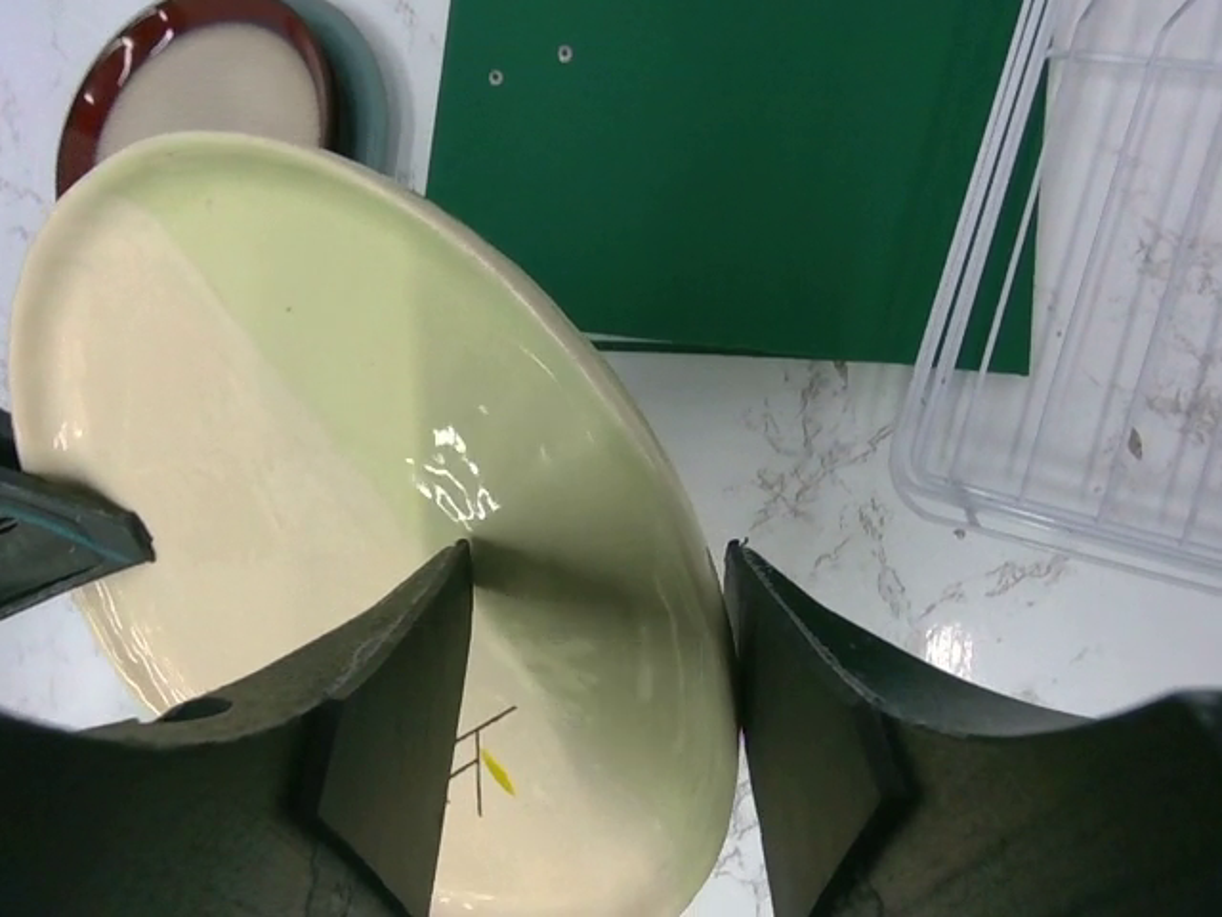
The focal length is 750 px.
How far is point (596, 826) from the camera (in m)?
0.159
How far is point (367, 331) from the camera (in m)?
0.145
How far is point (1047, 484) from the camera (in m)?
0.331
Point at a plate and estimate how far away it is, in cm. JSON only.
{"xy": [273, 354], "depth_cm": 16.5}
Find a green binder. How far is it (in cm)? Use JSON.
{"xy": [722, 176], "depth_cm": 34.4}
